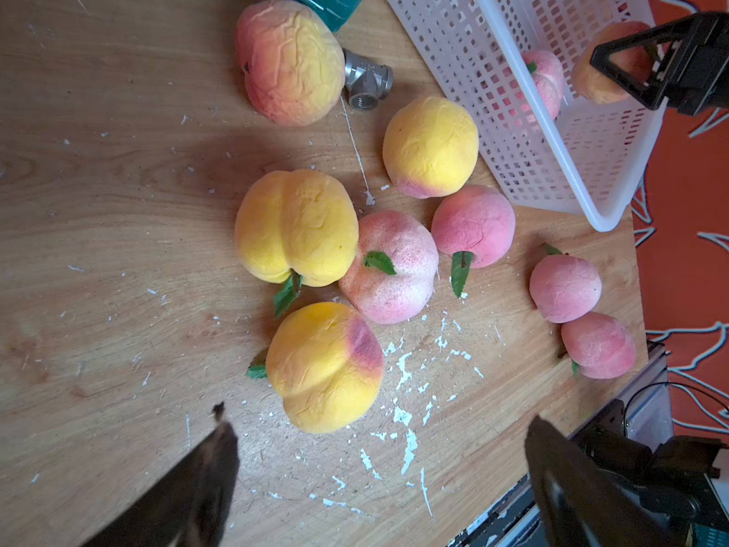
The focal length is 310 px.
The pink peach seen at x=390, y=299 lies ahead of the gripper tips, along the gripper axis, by 116 mm.
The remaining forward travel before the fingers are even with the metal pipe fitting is 234 mm.
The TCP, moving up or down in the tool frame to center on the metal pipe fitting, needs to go 104 mm up.
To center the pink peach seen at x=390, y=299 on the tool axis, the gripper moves 12 mm right and 27 mm down.
